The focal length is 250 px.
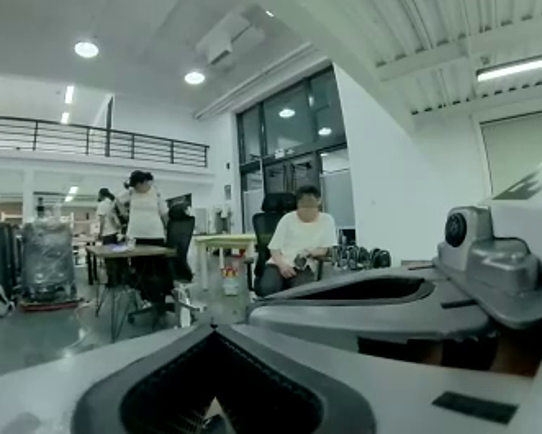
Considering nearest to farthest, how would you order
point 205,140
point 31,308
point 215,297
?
1. point 31,308
2. point 215,297
3. point 205,140

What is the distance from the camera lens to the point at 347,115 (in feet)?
15.98

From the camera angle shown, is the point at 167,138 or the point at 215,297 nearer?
the point at 215,297

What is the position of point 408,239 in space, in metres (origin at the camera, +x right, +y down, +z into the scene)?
(2.502, 0.418, 4.418)

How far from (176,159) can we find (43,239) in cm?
521.8

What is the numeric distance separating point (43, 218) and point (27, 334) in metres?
1.28

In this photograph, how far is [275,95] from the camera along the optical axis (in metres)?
6.55

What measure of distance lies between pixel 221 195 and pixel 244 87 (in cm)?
317.2

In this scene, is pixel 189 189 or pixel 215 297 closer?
pixel 215 297

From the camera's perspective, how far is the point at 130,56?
4923 millimetres

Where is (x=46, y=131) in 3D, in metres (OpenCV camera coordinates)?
(-5.357, -2.111, 4.271)

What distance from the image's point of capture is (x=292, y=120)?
6.30 meters

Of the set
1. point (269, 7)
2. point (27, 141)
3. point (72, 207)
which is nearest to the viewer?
point (269, 7)

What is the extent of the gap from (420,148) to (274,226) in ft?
11.42

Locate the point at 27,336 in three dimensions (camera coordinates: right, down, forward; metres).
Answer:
(-1.912, 1.037, 1.299)

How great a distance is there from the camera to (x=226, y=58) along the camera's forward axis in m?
5.66

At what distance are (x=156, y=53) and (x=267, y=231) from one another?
18.801 feet

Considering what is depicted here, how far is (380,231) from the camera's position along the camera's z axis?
184.73 inches

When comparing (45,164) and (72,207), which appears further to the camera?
(72,207)

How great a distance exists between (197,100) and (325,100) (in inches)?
155.97

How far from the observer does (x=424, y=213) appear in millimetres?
4243

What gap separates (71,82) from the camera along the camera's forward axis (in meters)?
4.33

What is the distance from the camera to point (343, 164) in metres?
5.58
